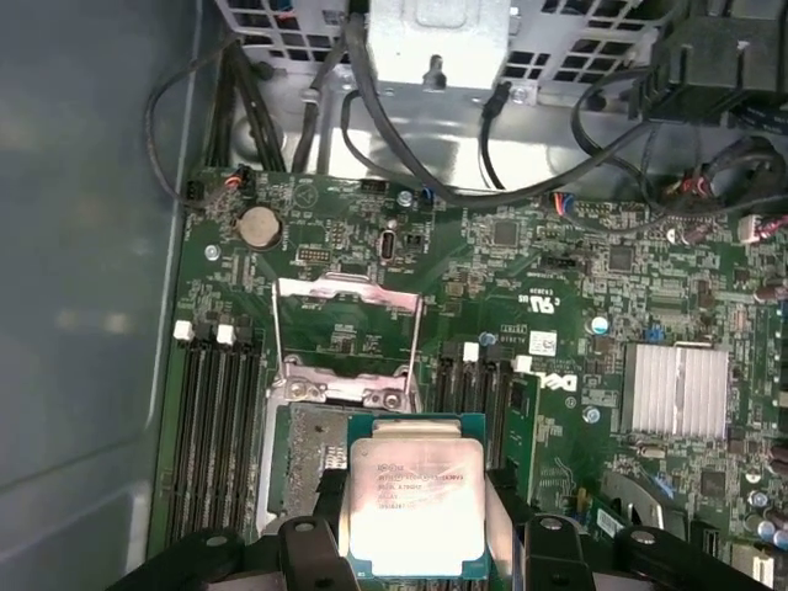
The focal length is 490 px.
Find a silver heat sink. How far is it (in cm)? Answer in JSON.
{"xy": [676, 392], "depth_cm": 22.6}
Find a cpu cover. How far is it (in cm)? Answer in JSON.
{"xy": [345, 334], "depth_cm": 24.2}
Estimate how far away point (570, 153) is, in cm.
25.9
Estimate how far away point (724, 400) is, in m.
0.226
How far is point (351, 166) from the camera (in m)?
0.261
